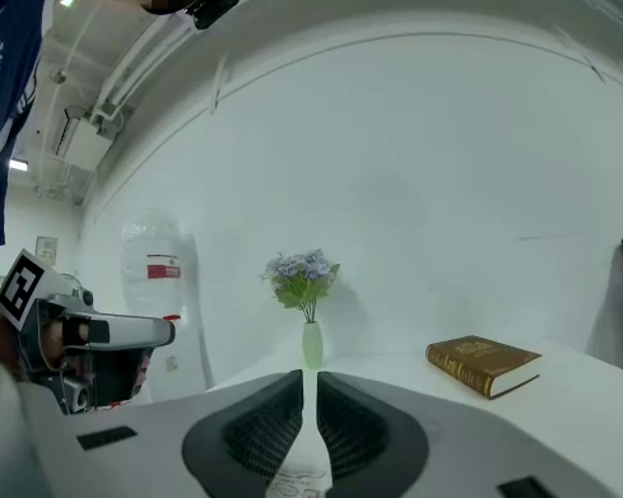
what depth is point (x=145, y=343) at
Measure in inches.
4.9 in
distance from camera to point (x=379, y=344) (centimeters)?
52.4 cm
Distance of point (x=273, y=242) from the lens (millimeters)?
715 mm
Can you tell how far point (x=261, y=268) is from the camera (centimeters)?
71.4 cm
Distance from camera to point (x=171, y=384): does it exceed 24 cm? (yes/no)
Yes
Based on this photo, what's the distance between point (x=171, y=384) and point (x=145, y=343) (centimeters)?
78.1 cm
